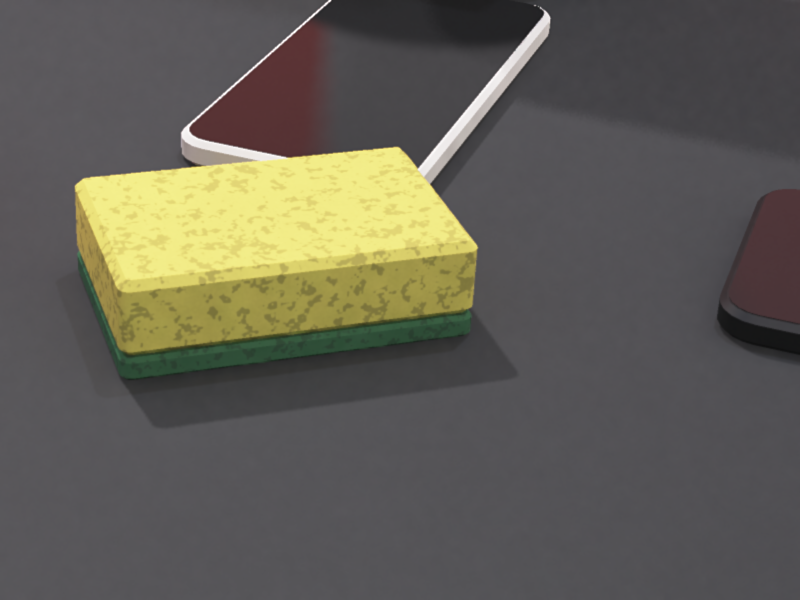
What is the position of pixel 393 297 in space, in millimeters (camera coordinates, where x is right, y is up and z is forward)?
(-2, 1, 434)

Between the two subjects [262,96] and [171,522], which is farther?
[262,96]

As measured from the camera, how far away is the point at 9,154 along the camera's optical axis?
51.9 cm

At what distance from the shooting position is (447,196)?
51.1cm

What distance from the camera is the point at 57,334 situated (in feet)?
1.437

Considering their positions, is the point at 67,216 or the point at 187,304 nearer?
the point at 187,304

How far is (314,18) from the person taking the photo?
0.597 metres

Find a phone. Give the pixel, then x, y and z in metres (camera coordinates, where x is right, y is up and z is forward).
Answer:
(372, 82), at (-0.008, 0.065, 0.555)

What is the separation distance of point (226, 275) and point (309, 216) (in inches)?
1.31

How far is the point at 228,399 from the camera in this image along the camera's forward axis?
418 millimetres

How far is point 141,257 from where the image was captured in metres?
0.420

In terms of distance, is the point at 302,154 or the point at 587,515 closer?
the point at 587,515

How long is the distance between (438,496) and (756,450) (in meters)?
0.074

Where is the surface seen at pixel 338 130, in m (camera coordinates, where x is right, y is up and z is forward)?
(-0.017, 0.048, 0.525)

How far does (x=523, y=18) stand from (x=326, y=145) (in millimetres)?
120

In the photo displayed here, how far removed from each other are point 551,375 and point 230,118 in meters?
0.143

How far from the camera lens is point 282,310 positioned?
42.5cm

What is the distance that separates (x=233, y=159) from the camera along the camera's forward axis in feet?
1.680
